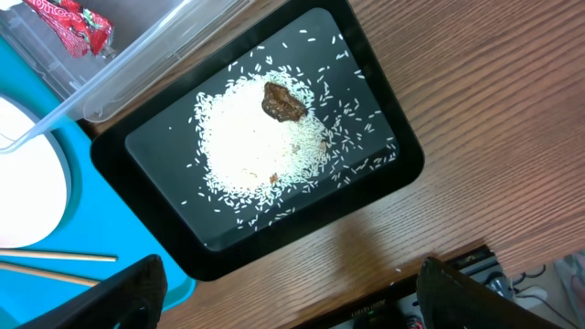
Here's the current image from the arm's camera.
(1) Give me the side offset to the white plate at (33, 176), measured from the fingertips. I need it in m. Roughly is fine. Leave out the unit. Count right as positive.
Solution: -0.29
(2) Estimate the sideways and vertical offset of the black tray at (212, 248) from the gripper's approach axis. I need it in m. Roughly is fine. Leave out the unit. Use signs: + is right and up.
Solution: [-0.09, -0.17]
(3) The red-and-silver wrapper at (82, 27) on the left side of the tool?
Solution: Yes.
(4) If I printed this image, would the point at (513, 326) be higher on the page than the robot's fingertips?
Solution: No.
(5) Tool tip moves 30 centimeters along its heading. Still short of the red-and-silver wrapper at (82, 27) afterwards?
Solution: No.
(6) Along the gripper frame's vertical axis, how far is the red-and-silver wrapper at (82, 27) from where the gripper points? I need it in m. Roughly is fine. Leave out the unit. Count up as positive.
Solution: 0.07
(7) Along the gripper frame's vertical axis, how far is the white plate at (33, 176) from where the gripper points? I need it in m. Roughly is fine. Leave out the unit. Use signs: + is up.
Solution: -0.08
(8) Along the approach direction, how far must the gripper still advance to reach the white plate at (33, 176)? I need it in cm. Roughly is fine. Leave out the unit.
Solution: 22
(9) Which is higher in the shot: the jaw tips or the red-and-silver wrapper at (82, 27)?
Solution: The red-and-silver wrapper at (82, 27).
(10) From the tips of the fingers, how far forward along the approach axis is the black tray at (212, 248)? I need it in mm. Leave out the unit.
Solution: 207
